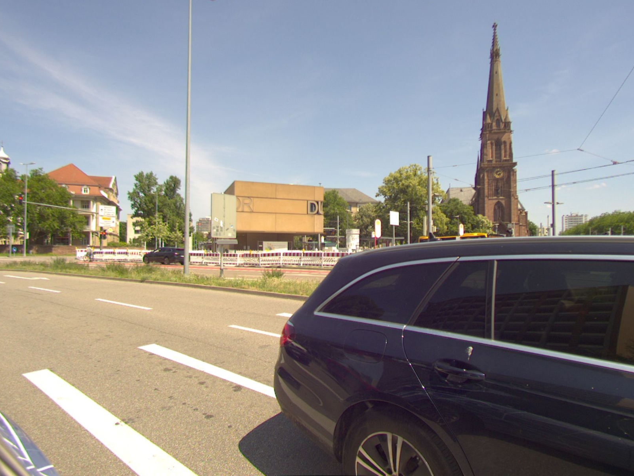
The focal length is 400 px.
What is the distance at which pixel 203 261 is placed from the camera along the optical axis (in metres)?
34.6

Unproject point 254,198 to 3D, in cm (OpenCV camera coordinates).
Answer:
(-614, -373, 3832)

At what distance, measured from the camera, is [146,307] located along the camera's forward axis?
31.6ft

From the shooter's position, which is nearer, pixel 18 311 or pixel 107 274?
pixel 18 311

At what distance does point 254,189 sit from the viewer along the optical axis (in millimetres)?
38356

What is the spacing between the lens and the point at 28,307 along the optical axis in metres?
10.1

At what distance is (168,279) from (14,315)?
22.1ft

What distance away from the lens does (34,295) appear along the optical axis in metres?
12.6

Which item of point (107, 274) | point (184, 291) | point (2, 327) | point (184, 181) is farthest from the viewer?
point (107, 274)

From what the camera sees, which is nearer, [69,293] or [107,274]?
[69,293]

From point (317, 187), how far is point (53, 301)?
31.2 m

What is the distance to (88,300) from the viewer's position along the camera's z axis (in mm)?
11073

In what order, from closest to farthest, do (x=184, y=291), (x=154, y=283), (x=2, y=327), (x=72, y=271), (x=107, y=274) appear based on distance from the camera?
(x=2, y=327)
(x=184, y=291)
(x=154, y=283)
(x=107, y=274)
(x=72, y=271)

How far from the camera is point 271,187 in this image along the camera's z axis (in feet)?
128

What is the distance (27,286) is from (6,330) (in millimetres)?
10308

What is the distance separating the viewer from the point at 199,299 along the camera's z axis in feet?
35.6

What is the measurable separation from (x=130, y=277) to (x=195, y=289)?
16.8 feet

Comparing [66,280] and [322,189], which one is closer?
[66,280]

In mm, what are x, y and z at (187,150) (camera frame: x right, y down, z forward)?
(-5352, -3477, 16283)

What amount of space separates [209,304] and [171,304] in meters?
1.00

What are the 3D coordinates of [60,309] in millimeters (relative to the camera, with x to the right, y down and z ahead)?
(-6136, 1650, 9576)

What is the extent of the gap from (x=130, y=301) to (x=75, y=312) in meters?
1.67

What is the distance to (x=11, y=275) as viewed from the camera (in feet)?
73.6
